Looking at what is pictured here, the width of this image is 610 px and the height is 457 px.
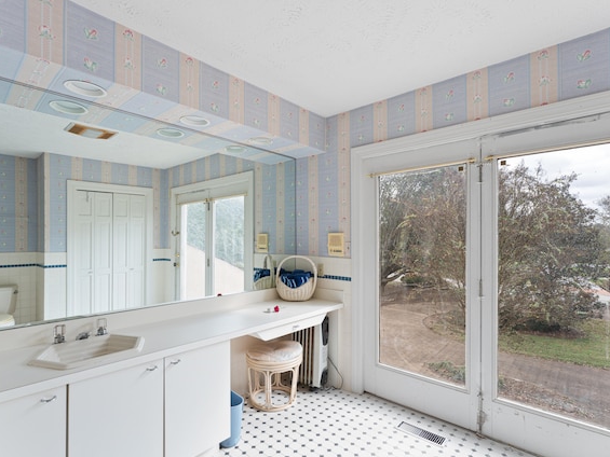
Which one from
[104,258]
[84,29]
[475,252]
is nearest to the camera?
[84,29]

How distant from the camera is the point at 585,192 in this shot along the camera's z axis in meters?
1.86

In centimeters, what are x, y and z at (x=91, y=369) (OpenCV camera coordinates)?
(-91, 60, 138)

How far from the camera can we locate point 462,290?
226 cm

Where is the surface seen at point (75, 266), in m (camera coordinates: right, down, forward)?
(-1.23, 0.21, 1.74)

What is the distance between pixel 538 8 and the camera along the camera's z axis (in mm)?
1587

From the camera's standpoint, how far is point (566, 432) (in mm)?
1847

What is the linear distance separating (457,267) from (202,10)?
2.14 meters

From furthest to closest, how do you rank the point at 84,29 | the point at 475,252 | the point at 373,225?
1. the point at 373,225
2. the point at 475,252
3. the point at 84,29

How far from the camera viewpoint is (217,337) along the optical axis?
1843mm

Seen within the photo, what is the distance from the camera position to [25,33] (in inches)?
53.4

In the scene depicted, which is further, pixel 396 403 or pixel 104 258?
pixel 396 403

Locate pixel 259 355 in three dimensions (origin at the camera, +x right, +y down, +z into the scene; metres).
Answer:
(-0.33, 0.92, 2.37)

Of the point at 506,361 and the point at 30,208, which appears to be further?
the point at 506,361

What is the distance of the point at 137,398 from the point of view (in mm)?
1539

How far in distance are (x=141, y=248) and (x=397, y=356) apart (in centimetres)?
202

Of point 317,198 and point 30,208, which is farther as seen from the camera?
point 317,198

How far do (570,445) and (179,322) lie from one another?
7.78ft

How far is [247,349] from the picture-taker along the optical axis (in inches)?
101

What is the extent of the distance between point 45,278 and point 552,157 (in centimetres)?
286

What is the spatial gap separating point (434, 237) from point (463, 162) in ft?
1.82

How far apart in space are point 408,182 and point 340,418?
180cm

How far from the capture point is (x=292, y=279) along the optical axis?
2.82 metres
